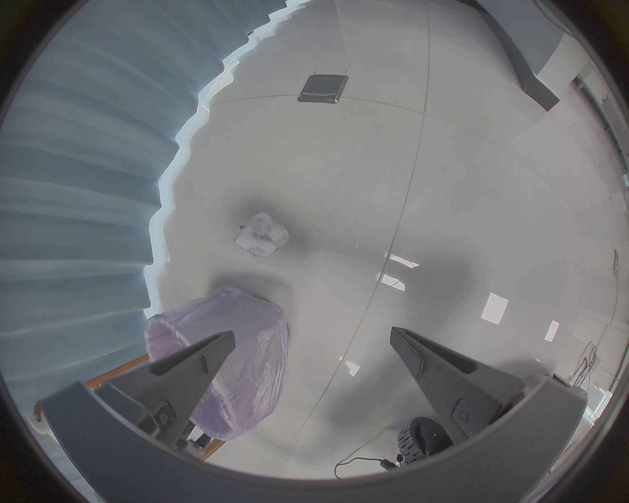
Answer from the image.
1. how far behind the point at [439, 239], depth-wise, is the point at [265, 262]?
I'd say 105 millimetres.
2. How far off is the point at [244, 156] from whoever took this picture?
About 421 millimetres.
3. Any idea how far the point at [265, 262] is from the point at [304, 358]?
Just about 261 millimetres.
